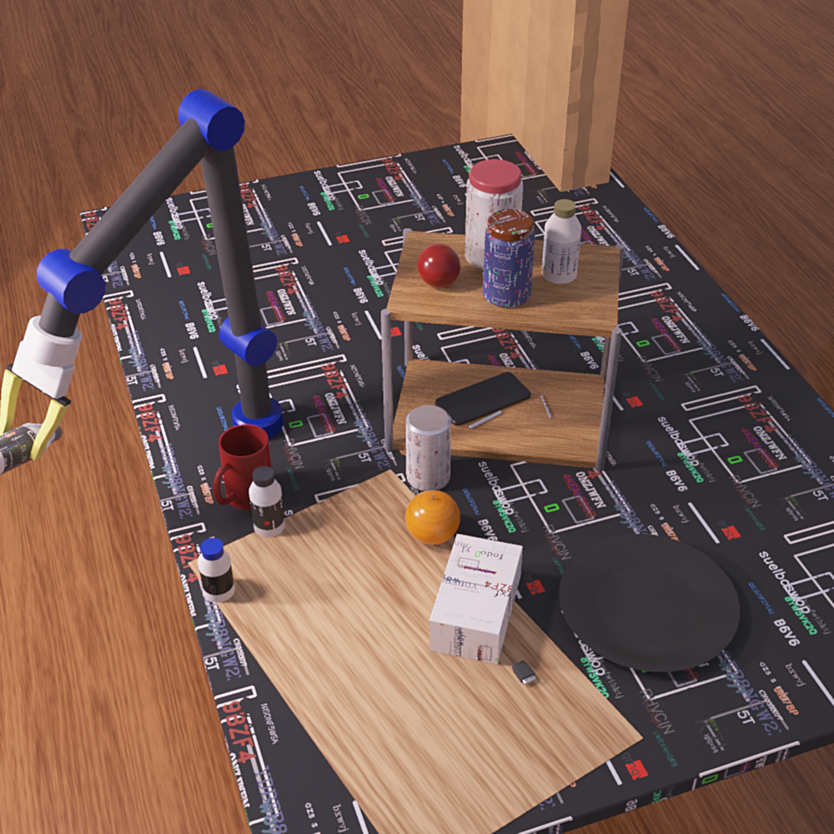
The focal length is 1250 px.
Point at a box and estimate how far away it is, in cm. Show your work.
Position in the image: (475, 599)
Endpoints: (460, 655), (490, 541)
Apparent size = sqrt((490 - 460)^2 + (655 - 541)^2) = 118 px
True size ≈ 16.7 cm
Distance from the camera = focal length * true size / apparent size = 1250 * 16.7 / 118 = 176.9 cm
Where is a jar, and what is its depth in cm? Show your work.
Position in the image: (508, 258)
Endpoints: (507, 307), (510, 209)
Apparent size = sqrt((510 - 507)^2 + (307 - 209)^2) = 98 px
True size ≈ 13.8 cm
Distance from the camera = focal length * true size / apparent size = 1250 * 13.8 / 98 = 176.0 cm
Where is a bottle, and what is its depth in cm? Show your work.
Position in the image: (561, 243)
Endpoints: (558, 283), (565, 199)
Apparent size = sqrt((565 - 558)^2 + (283 - 199)^2) = 84 px
True size ≈ 12.5 cm
Distance from the camera = focal length * true size / apparent size = 1250 * 12.5 / 84 = 186.0 cm
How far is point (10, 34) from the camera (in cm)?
463.1
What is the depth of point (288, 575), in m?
1.764
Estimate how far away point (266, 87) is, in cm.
430.2
